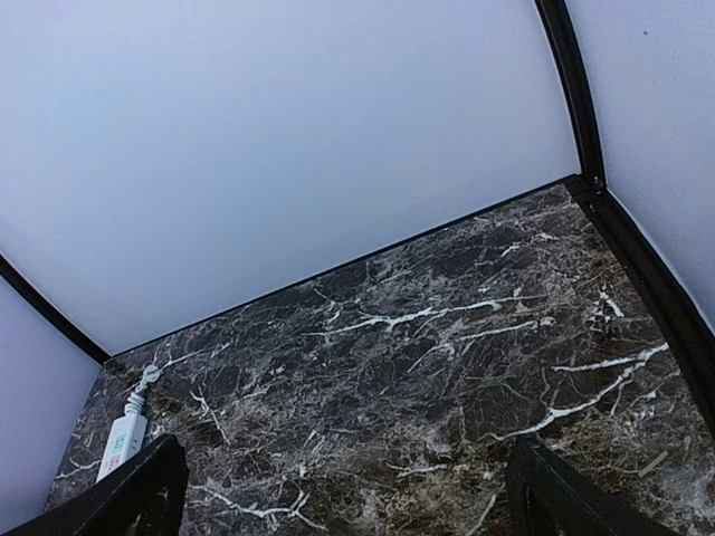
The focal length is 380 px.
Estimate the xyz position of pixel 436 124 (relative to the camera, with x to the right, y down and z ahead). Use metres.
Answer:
(0.120, -0.194, 0.481)

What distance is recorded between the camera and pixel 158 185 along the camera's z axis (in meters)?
0.564

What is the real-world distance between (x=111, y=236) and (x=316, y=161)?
16.98 inches

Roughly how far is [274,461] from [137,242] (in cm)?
47.7

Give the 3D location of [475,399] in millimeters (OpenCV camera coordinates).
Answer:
(123, 125, 341)

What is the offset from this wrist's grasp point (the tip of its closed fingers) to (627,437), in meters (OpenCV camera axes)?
(0.228, 0.085, 0.141)

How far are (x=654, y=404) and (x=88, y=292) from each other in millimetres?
998

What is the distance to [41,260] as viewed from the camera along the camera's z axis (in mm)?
695

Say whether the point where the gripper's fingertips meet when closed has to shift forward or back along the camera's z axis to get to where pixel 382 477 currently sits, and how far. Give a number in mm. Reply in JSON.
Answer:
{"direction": "forward", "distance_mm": 235}

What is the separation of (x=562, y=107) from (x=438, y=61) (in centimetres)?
18.9

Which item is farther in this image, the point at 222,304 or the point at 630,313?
the point at 222,304

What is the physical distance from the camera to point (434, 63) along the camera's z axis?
1.400 ft

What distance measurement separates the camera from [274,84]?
0.457 meters

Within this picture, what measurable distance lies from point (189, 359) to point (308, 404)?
12.80 inches

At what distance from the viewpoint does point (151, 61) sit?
1.416ft

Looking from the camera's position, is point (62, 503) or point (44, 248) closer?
point (62, 503)

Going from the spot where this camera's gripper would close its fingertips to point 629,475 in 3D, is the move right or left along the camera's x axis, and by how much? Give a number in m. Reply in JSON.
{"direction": "right", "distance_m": 0.220}

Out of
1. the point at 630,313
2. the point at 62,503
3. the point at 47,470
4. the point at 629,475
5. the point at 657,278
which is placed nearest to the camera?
the point at 629,475

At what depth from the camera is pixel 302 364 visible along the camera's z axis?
0.501 m

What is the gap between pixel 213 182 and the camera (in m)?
0.557

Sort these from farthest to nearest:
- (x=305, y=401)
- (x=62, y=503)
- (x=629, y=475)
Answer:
(x=62, y=503), (x=305, y=401), (x=629, y=475)

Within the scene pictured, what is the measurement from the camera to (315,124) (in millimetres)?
492

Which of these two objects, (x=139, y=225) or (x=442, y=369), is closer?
(x=442, y=369)

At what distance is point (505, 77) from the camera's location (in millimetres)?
428

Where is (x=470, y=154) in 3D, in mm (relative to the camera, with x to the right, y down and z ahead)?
(174, -161, 505)

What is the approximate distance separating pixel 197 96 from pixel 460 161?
38.2cm

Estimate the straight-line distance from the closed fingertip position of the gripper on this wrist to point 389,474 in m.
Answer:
0.278
